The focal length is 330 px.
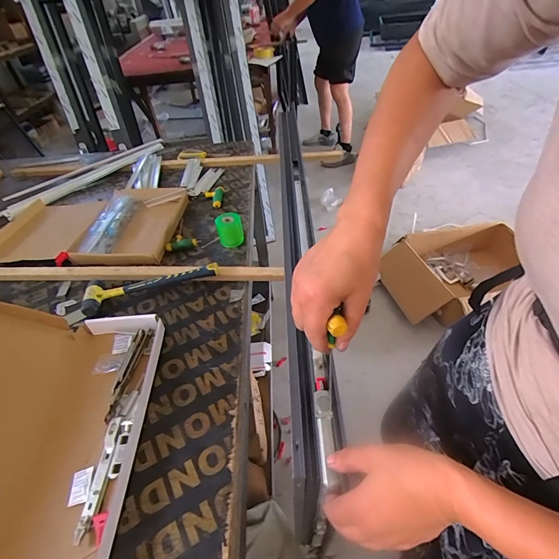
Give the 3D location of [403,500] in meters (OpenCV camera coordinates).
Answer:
(0.102, 0.181, 0.270)

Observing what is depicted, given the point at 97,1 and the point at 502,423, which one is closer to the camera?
the point at 502,423

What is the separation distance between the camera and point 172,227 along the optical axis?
80.7cm

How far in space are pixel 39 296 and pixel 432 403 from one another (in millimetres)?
770

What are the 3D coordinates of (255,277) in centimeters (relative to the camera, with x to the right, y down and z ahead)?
(-4.8, -0.4, 66.1)

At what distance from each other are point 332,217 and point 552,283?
2.178m

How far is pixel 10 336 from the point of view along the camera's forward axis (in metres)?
0.515

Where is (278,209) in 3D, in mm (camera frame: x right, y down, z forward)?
(-11, -513, 2418)

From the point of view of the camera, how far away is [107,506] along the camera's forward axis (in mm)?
386

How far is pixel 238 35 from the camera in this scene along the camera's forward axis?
153.8 centimetres

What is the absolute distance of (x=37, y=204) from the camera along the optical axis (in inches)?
36.49

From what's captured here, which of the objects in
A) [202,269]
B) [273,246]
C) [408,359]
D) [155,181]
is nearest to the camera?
[202,269]

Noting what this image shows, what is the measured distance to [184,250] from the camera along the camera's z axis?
0.744 metres

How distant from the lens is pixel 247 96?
1754 millimetres

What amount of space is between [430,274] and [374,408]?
82.4 cm

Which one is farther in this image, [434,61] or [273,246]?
[273,246]

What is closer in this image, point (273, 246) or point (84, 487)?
point (84, 487)

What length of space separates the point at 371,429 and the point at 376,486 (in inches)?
44.02

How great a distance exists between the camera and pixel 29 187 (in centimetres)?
101.1

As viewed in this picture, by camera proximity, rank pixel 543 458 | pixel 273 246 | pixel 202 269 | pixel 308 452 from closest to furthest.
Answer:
pixel 543 458
pixel 308 452
pixel 202 269
pixel 273 246

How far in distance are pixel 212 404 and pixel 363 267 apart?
0.316m

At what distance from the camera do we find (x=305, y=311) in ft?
1.014

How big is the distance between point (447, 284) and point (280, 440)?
3.825 ft
